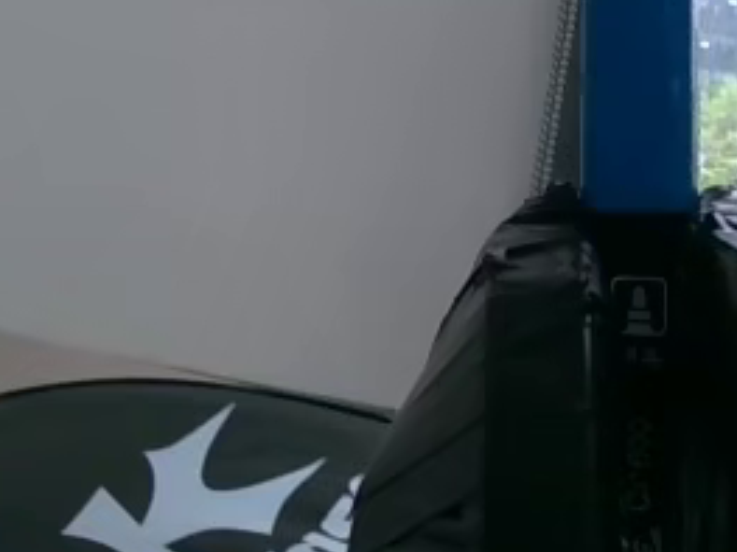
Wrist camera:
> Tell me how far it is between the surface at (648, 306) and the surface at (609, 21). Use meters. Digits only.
0.024
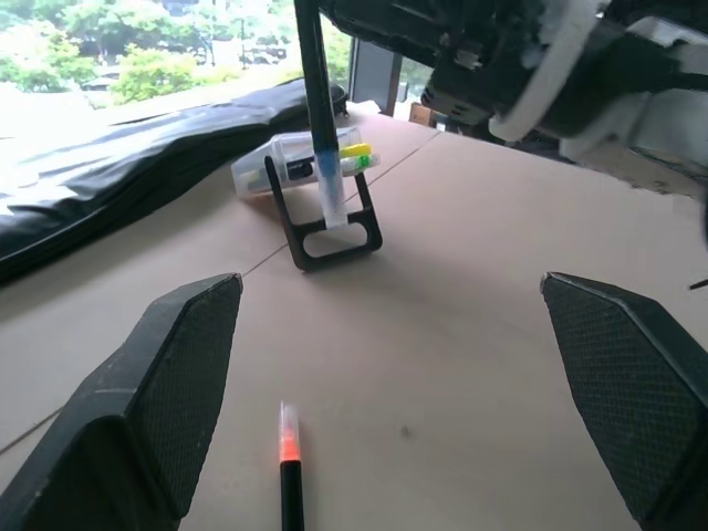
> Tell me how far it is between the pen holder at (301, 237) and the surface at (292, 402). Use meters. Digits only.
0.134
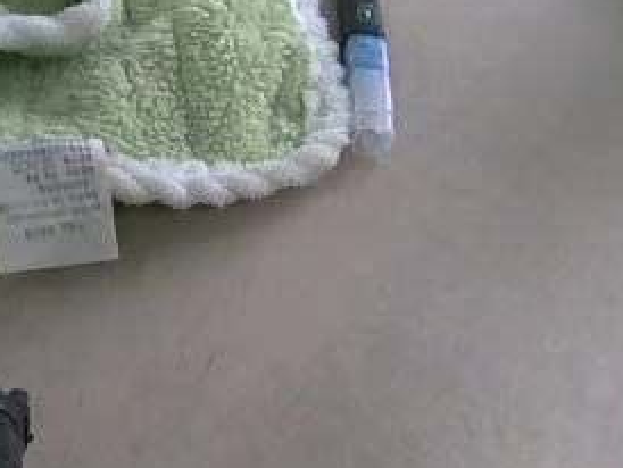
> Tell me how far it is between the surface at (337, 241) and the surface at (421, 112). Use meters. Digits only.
0.048
